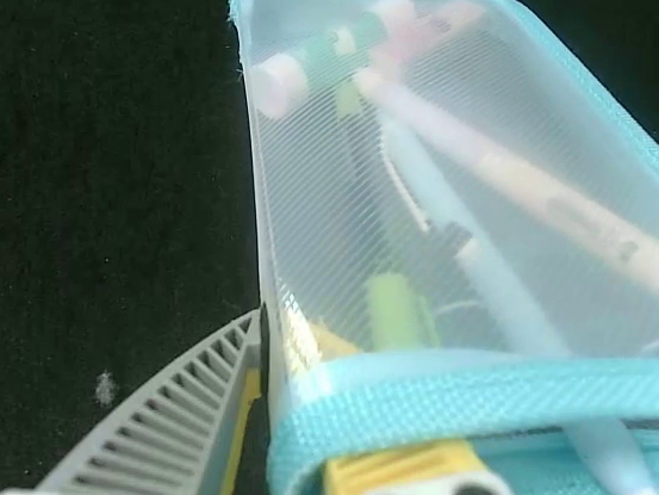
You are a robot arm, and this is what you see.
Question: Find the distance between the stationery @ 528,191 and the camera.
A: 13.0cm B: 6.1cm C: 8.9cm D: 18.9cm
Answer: D

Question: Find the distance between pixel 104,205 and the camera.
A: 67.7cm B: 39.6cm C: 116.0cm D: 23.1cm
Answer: D

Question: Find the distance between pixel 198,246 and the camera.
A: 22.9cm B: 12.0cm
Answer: A

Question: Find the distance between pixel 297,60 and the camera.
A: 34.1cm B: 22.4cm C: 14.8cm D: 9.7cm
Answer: B

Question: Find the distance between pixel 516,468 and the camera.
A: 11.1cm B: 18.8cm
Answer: A

